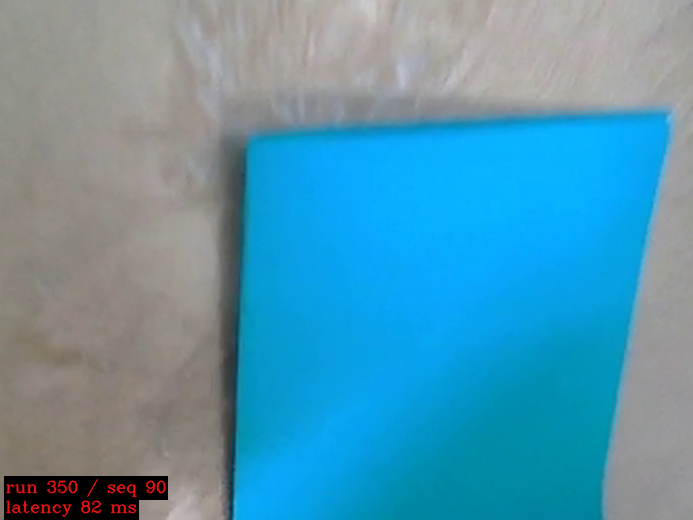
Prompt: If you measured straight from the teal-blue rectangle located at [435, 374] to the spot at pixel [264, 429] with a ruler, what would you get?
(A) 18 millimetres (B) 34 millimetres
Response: (B) 34 millimetres

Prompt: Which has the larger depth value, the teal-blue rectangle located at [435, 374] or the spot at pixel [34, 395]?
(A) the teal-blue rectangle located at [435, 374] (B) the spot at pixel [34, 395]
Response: (A) the teal-blue rectangle located at [435, 374]

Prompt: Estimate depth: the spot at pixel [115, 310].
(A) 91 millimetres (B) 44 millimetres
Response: (A) 91 millimetres

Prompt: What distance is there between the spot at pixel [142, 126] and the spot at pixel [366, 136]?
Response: 32 millimetres.

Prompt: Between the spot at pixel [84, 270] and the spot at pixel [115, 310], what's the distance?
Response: 6 millimetres.

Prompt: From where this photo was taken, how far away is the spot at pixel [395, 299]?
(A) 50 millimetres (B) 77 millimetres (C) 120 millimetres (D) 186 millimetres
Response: (C) 120 millimetres

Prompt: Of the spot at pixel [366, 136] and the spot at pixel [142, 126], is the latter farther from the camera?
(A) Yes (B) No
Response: (B) No

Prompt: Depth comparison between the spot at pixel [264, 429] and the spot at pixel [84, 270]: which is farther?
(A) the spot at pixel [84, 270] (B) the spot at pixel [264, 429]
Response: (B) the spot at pixel [264, 429]

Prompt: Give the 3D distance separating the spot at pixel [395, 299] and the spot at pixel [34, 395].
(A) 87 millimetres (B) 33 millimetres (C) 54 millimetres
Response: (C) 54 millimetres

